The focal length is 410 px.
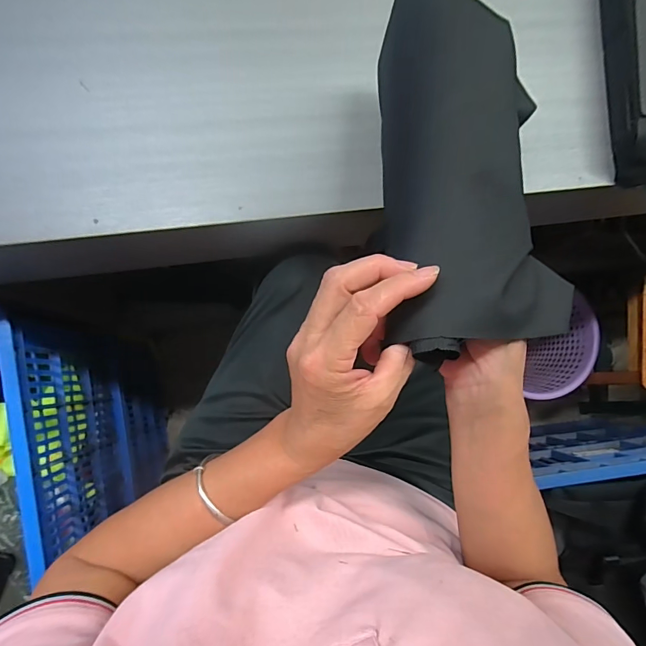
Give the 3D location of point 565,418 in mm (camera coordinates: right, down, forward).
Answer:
(715, 288, 1140)

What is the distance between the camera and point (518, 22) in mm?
476

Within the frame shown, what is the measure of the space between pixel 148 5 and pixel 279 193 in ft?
0.687

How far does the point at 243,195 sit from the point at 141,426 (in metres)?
0.713

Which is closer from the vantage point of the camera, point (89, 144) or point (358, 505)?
point (358, 505)

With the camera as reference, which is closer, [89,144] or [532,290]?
[532,290]

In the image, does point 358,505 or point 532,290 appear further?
point 358,505

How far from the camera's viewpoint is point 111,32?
42.9 centimetres

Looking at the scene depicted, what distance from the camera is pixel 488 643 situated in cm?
20.1

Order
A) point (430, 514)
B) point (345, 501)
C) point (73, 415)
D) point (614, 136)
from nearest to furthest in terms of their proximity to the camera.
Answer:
point (345, 501) → point (430, 514) → point (614, 136) → point (73, 415)

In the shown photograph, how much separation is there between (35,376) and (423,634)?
582 mm

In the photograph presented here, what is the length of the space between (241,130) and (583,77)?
1.202ft

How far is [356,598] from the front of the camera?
0.237 metres

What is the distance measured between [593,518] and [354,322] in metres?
0.664

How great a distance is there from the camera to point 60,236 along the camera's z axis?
1.322ft

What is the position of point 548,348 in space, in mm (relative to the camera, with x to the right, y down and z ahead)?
(581, 74, 1022)

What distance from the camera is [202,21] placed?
45.1 centimetres

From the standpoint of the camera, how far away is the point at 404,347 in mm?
249

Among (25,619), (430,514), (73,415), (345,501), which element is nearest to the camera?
(25,619)

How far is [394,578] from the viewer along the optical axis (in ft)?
0.816

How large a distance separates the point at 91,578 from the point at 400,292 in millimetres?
295

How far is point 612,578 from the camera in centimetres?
60.7

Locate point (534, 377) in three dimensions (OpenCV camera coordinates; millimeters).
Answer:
(537, 146, 999)
